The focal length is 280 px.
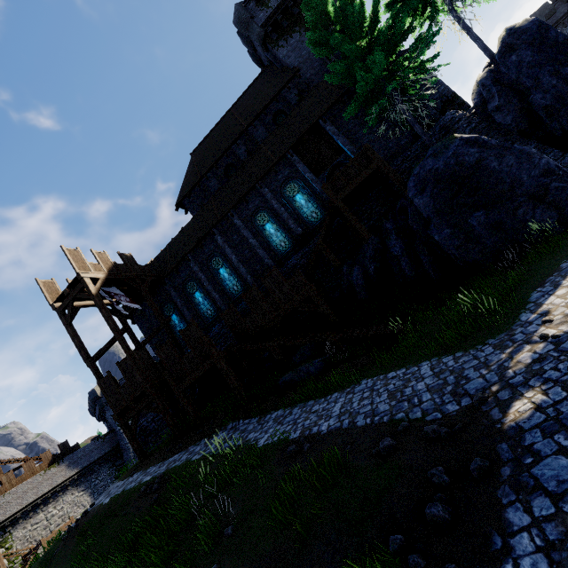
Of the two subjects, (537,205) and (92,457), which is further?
(92,457)

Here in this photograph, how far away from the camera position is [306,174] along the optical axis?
1944 cm

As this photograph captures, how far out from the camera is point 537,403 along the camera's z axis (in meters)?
4.36

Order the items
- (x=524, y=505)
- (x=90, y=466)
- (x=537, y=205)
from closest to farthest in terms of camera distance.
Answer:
1. (x=524, y=505)
2. (x=537, y=205)
3. (x=90, y=466)

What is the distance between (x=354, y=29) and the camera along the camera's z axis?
1462cm

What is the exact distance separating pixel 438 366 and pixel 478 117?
51.6 feet

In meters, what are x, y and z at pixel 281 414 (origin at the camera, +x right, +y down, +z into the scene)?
(-0.09, 5.06, 11.05)

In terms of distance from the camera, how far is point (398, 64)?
14.8m

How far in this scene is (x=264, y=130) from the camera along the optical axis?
942 inches

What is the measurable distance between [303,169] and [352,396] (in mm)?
15523

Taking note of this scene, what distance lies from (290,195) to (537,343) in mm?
17029

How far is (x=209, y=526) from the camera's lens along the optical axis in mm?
6906

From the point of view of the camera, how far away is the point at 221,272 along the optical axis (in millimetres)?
22172

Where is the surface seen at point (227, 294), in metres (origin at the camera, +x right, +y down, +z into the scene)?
(-4.35, 0.79, 21.92)

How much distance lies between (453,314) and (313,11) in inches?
706

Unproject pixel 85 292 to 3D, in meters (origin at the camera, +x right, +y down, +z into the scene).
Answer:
(-12.81, 0.54, 18.34)

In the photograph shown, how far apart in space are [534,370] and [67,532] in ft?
65.5

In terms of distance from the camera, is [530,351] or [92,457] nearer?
[530,351]

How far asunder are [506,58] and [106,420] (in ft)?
208

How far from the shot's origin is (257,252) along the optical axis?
69.2 feet

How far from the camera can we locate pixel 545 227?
461 inches

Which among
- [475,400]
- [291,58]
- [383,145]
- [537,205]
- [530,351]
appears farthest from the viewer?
[291,58]

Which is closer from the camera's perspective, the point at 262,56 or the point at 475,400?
the point at 475,400
